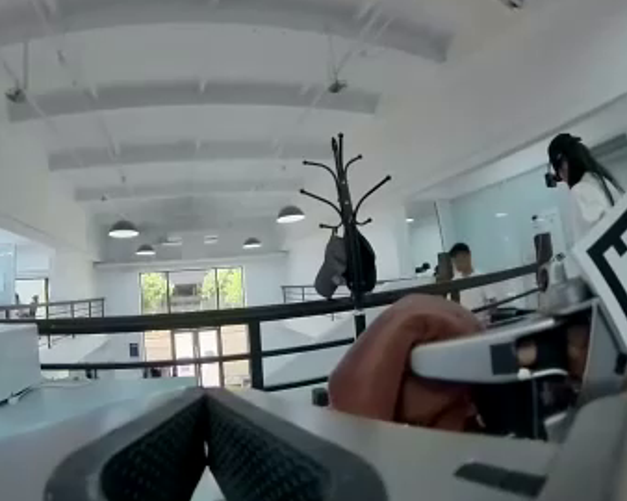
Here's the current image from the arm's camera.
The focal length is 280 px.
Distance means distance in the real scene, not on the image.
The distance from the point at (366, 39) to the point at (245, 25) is one hundred thirty-four centimetres.
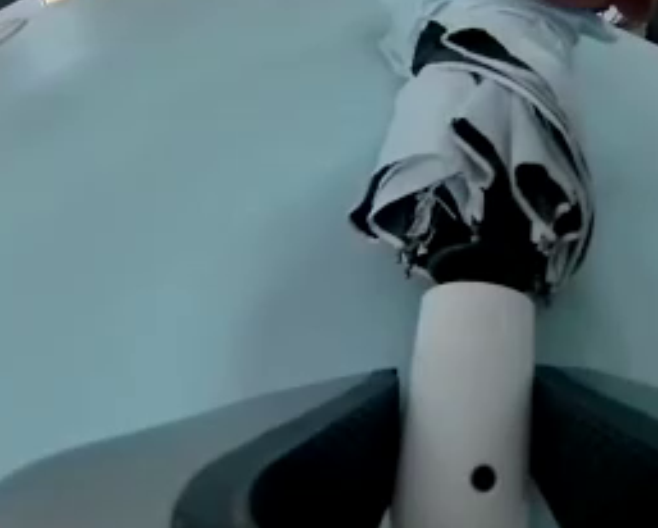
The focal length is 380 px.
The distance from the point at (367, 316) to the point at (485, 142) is seven centimetres.
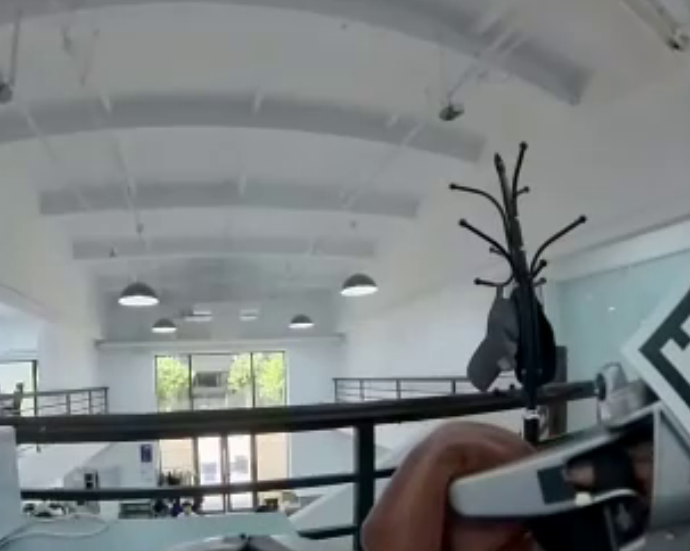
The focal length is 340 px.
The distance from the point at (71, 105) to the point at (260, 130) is one hundred ninety-six centimetres.
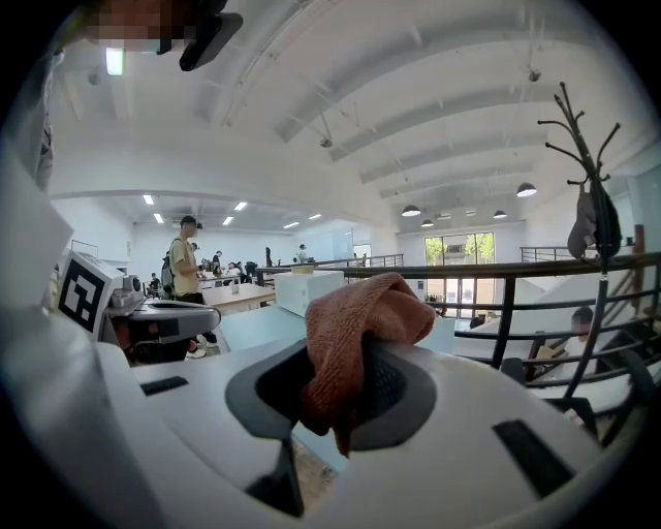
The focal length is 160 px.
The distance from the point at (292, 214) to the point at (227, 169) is three hundred seventy-seven centimetres.
